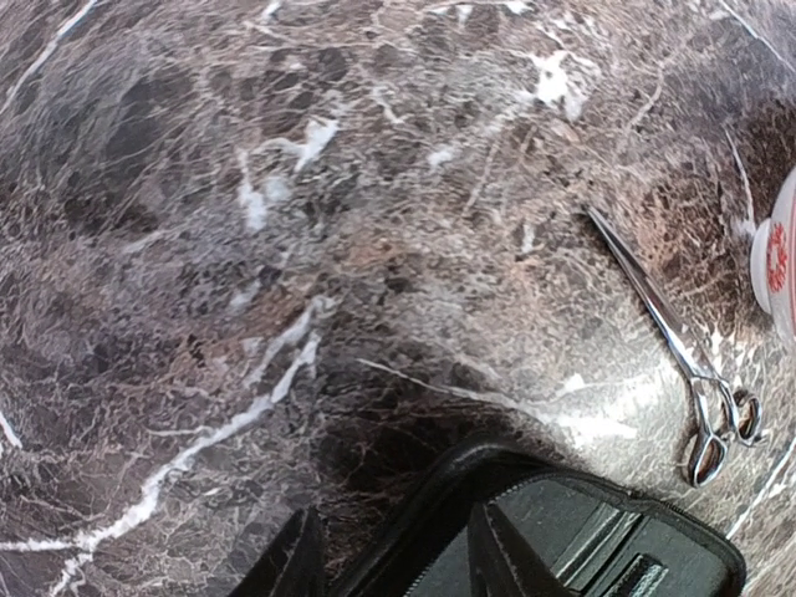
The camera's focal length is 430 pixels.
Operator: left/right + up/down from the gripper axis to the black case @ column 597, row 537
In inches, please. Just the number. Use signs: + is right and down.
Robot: 3.3, 2.4
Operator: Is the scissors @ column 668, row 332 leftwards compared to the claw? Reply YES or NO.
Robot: NO
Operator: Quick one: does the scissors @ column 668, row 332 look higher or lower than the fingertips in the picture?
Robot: higher
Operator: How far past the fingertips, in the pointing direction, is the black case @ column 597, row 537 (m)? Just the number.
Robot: 0.029
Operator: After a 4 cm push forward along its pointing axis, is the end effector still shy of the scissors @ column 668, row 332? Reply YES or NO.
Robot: YES
